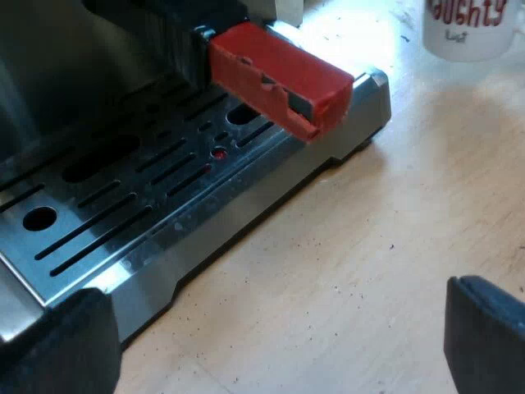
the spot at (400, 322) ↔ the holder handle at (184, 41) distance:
22 cm
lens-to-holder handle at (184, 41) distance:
16 cm
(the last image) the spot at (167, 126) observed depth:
35 cm
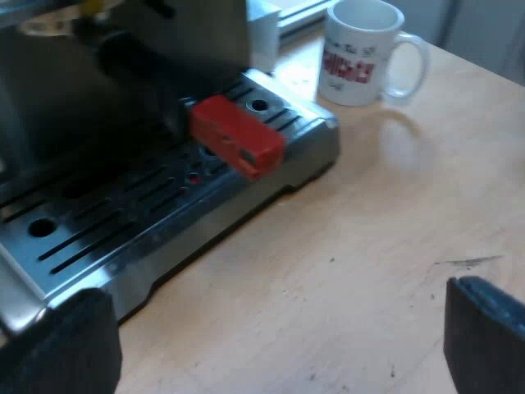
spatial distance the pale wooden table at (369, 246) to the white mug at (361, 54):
22 cm
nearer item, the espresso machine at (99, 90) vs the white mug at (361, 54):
the espresso machine
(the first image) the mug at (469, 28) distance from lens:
45 cm
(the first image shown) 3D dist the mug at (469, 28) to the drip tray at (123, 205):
35 cm
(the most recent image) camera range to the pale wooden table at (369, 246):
43 cm
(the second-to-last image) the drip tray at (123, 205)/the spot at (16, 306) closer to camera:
the spot at (16, 306)
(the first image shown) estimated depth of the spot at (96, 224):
29 cm
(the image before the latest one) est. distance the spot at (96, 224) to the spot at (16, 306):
6 cm
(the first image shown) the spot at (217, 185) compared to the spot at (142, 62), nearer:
the spot at (217, 185)
